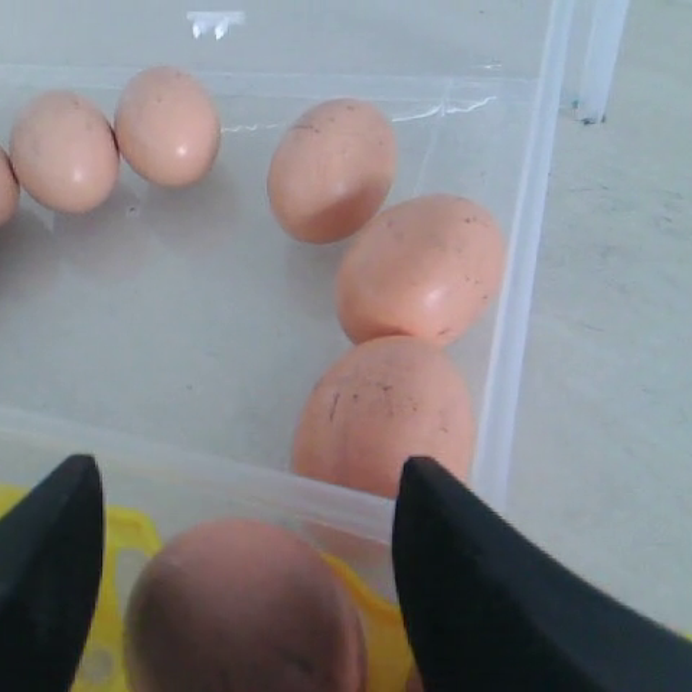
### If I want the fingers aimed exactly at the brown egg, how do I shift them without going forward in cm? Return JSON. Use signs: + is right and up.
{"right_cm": -0.1, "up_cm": -1.2}

